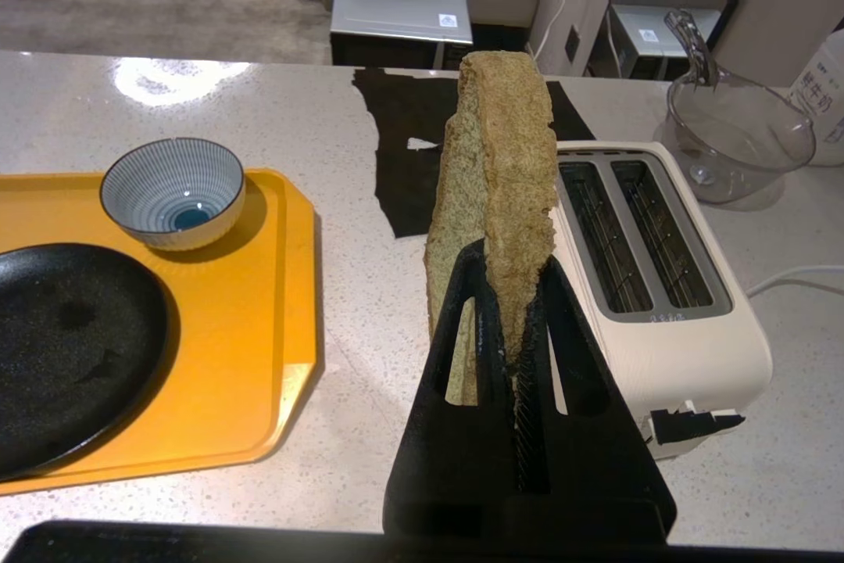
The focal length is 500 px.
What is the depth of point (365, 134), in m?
0.605
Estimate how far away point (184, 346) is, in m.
0.429
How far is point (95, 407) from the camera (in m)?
0.381
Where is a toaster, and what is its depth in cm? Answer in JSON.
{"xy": [677, 331], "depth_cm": 29.8}
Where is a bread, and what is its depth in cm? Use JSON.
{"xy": [497, 200], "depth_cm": 9.3}
